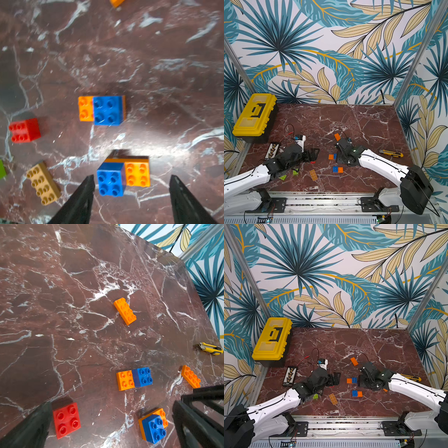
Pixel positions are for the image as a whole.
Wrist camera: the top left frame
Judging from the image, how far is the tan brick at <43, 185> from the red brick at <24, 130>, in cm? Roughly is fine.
9 centimetres
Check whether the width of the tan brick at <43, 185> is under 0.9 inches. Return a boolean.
false
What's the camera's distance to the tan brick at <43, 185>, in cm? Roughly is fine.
Somewhere near 21 centimetres.
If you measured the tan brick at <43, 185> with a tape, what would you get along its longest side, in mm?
It's 63 millimetres long.
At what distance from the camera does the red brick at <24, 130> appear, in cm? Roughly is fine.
Roughly 19 centimetres.
